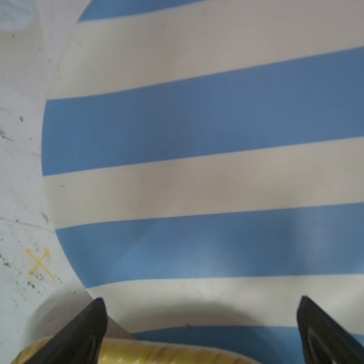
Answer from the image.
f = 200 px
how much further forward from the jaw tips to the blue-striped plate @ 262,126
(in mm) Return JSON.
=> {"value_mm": 41}
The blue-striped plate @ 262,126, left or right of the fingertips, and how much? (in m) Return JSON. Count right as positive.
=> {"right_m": 0.032}
